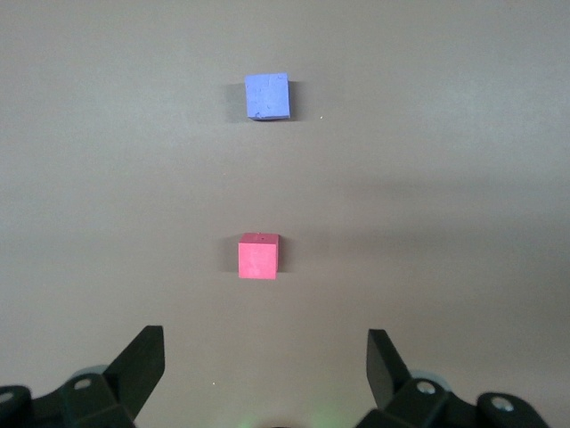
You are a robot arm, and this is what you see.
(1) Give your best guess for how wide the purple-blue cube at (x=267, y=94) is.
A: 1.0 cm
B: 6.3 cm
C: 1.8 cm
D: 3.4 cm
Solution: B
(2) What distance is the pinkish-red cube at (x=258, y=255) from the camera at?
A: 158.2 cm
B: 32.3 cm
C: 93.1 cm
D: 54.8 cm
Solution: D
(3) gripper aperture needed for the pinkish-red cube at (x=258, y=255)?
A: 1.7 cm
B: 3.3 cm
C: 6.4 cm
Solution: C
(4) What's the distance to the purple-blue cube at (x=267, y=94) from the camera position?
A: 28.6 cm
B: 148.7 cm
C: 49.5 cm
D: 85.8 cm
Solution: C
